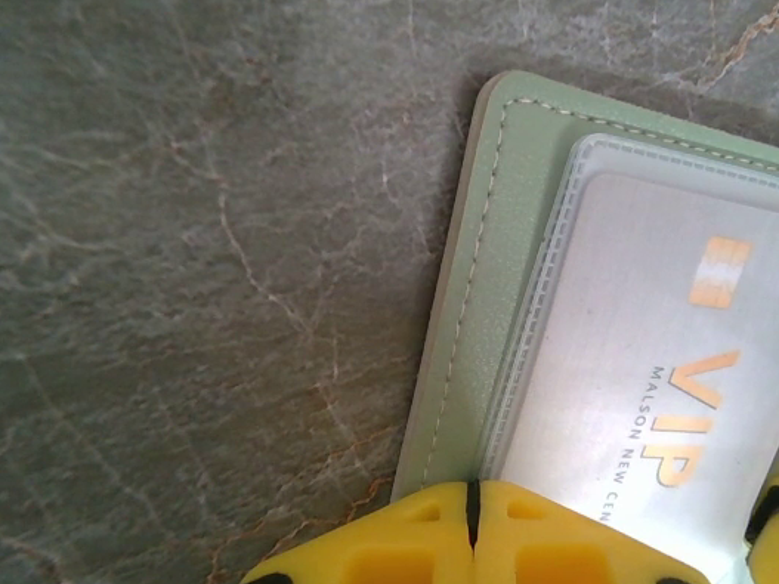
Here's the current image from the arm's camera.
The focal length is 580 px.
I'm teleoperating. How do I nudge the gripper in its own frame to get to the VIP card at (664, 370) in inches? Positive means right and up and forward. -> [+1.2, +0.8, +0.4]
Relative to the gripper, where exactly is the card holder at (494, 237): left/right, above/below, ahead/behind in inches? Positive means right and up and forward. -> [+0.1, +1.8, +0.2]
